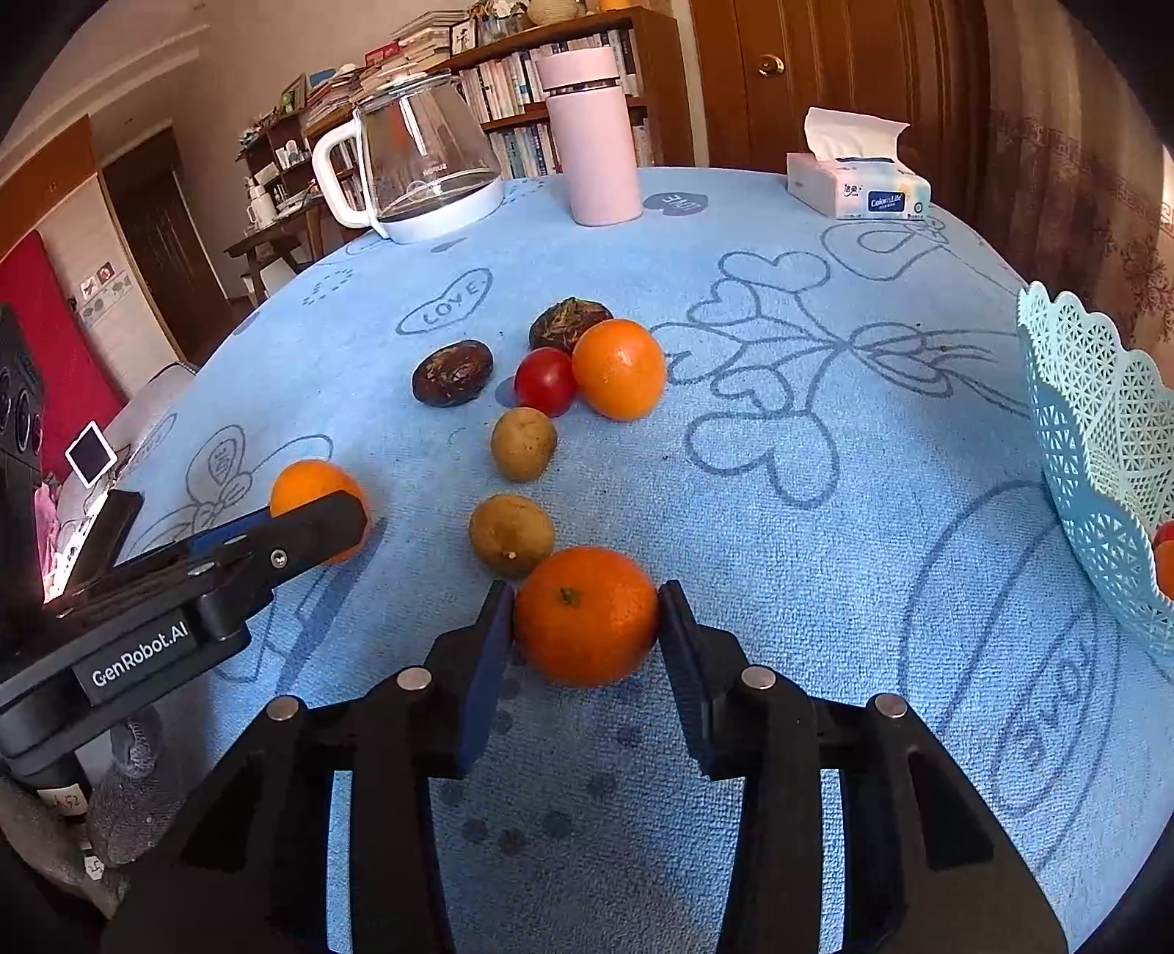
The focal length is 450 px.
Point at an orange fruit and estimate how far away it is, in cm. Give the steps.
Position in the image: (585, 610)
Edges: (514, 616), (656, 616)
Apparent size = 656 − 514 = 142 px
Physical size ≈ 3.5 cm
Distance from the camera = focal length × physical size / apparent size = 450 × 3.5 / 142 = 11.1 cm
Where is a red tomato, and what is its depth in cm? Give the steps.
Position in the image: (544, 379)
Edges: (518, 367), (574, 392)
Apparent size = √((574 − 518)² + (392 − 367)²) = 61 px
Physical size ≈ 2.6 cm
Distance from the camera = focal length × physical size / apparent size = 450 × 2.6 / 61 = 19.2 cm
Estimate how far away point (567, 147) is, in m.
0.29
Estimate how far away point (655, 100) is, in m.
0.80
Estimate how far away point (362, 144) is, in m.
0.34
